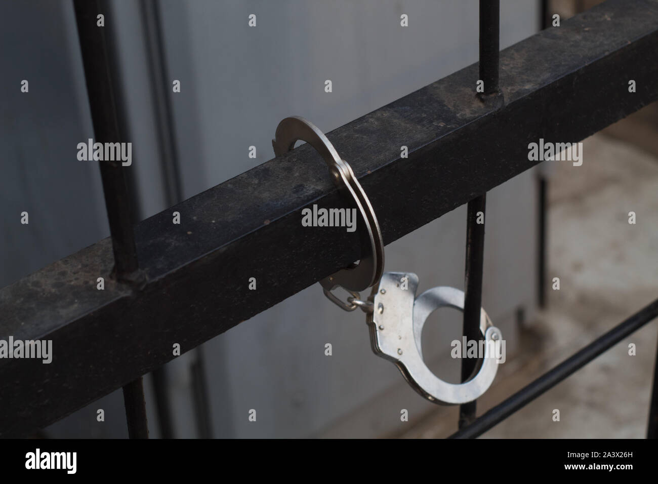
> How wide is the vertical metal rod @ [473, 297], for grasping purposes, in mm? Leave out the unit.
10
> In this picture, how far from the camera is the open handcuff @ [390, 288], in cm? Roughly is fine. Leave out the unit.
79
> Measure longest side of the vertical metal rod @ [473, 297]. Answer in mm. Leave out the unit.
145
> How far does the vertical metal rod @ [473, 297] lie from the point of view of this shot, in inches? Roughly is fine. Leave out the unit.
32
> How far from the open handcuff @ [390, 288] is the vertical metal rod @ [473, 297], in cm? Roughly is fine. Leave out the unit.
6
